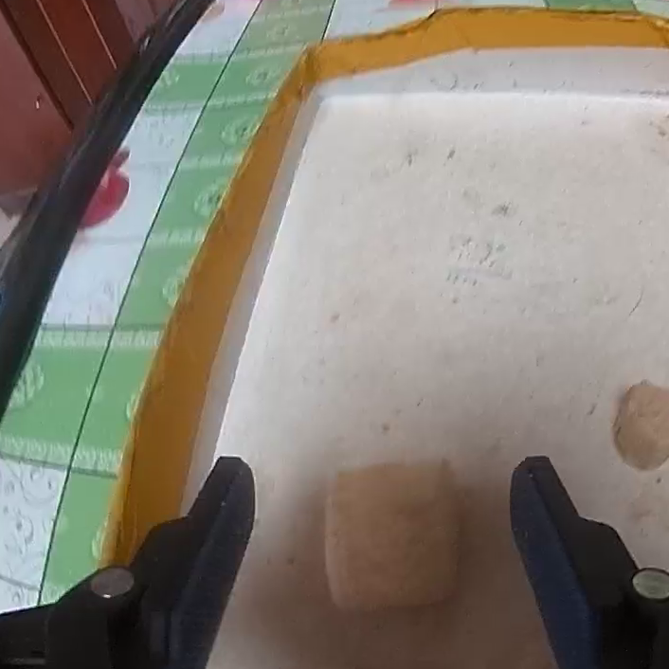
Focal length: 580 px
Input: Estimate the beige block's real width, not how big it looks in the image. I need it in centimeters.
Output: 3.1
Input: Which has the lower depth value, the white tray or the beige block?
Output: beige block
